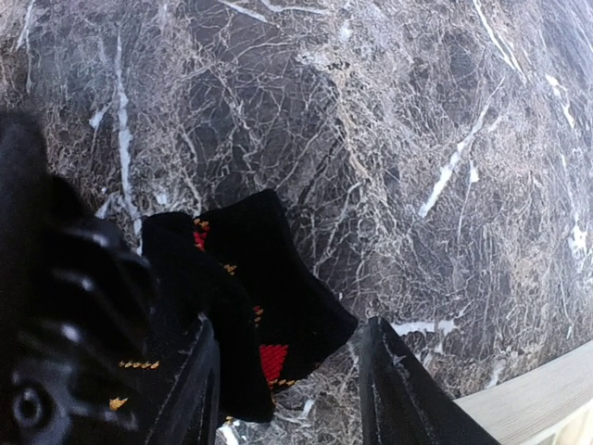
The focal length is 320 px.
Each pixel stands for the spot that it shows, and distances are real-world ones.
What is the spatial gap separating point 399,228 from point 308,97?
0.238ft

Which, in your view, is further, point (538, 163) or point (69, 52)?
point (538, 163)

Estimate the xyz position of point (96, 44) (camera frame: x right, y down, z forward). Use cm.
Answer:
(-9.8, -9.1, 12.5)

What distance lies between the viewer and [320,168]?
135 mm

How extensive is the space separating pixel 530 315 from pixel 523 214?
0.061 metres

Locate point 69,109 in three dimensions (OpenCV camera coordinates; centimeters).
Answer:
(-10.6, -5.5, 12.2)

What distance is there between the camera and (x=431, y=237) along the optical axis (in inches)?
5.53

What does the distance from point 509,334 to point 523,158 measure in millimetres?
104

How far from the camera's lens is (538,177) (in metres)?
0.153

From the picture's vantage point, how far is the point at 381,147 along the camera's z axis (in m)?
0.140

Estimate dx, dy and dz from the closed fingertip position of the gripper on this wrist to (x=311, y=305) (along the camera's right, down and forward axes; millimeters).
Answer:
(8, 2, 40)

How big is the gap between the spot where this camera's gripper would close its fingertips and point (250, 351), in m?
0.033

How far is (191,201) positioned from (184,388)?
8.7 centimetres

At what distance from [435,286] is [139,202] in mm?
140

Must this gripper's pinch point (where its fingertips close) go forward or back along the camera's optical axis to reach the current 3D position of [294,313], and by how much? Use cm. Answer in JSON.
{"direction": "forward", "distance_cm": 4.1}

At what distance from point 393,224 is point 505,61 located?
0.471 feet

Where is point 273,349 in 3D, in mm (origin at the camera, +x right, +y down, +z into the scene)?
(-5, 51, 121)

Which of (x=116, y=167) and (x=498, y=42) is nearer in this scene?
(x=116, y=167)

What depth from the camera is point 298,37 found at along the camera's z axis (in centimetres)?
13.8

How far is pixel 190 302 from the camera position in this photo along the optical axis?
10.4cm

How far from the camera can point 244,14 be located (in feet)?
0.444

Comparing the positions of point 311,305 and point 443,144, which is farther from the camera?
point 443,144

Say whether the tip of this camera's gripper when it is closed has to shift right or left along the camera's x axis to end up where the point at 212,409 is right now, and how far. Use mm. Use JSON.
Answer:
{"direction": "left", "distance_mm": 20}

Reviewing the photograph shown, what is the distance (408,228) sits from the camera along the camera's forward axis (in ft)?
0.456

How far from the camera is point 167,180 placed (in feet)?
0.417
